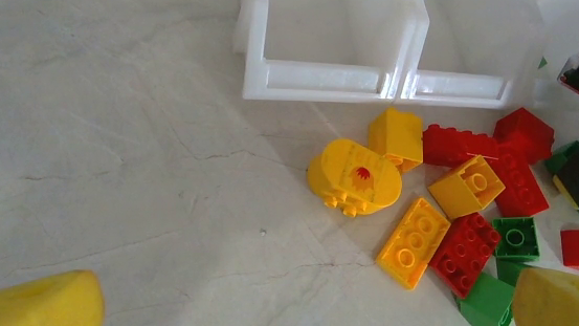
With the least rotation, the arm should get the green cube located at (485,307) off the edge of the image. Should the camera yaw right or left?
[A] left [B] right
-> A
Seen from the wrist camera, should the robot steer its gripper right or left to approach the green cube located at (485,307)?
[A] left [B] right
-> B
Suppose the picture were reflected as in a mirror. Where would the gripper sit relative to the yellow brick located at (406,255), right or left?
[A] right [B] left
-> A
